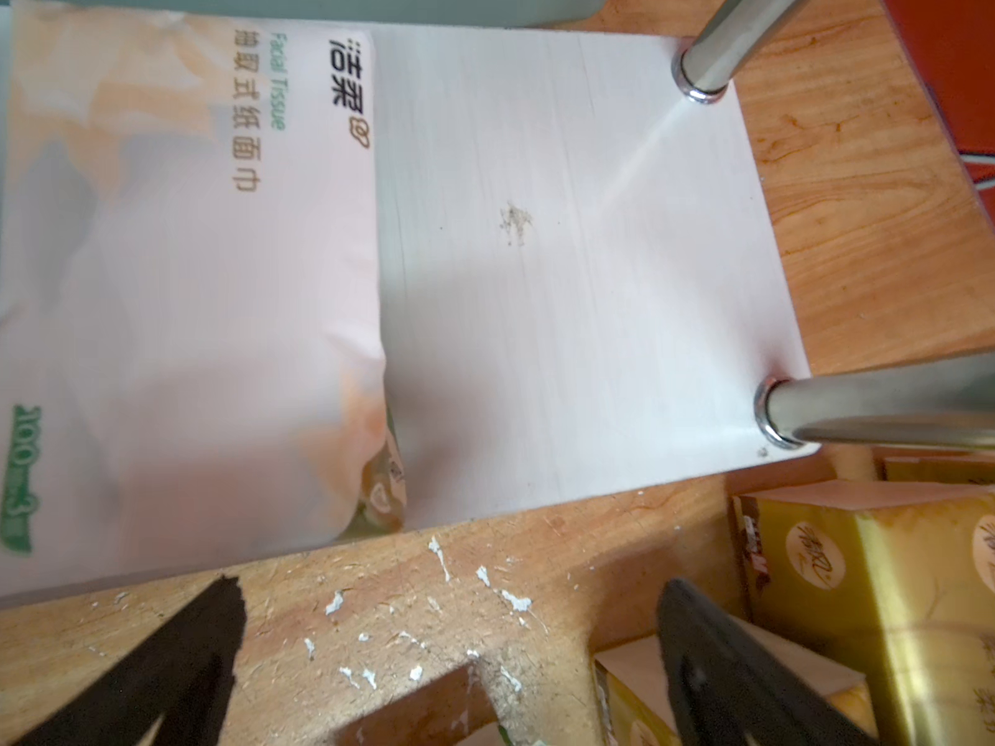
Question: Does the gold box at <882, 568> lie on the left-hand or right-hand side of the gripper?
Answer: right

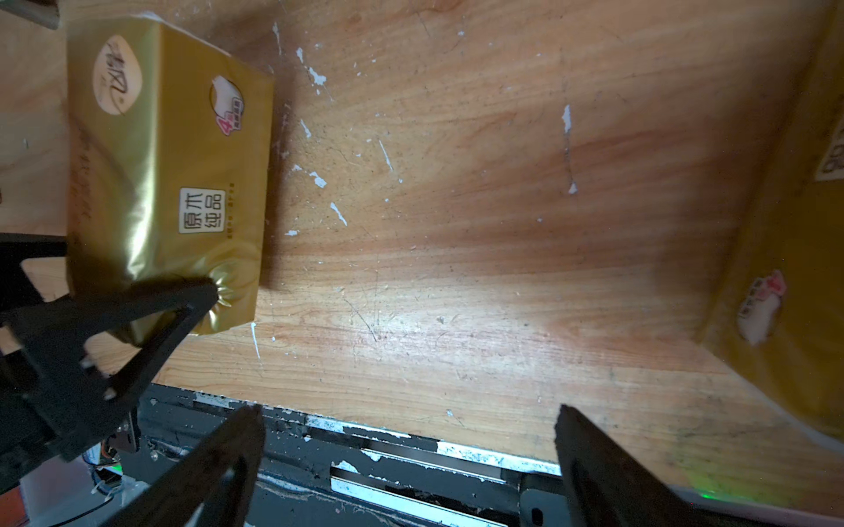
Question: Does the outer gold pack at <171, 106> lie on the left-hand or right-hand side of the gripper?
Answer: left

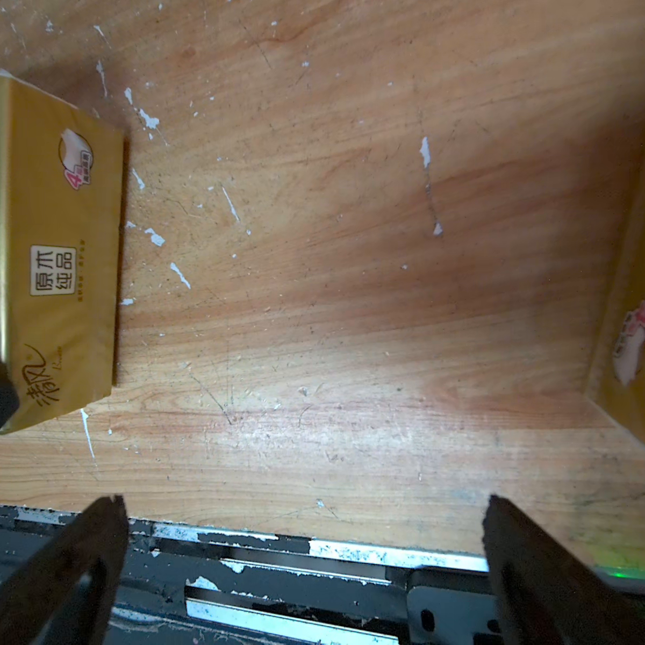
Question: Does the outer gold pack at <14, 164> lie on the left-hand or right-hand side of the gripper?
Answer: left

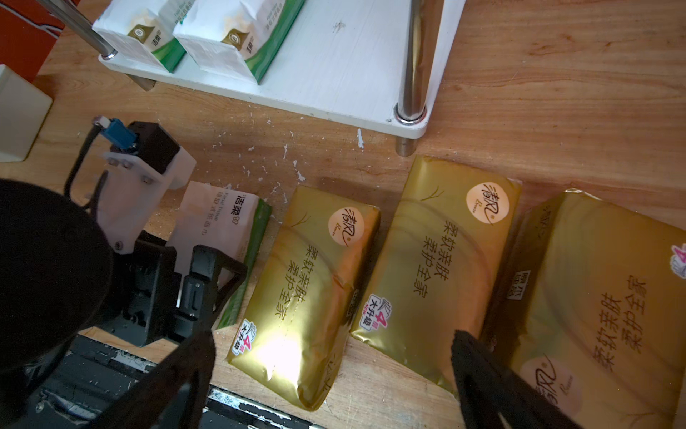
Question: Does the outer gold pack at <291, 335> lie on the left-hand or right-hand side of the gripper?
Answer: left

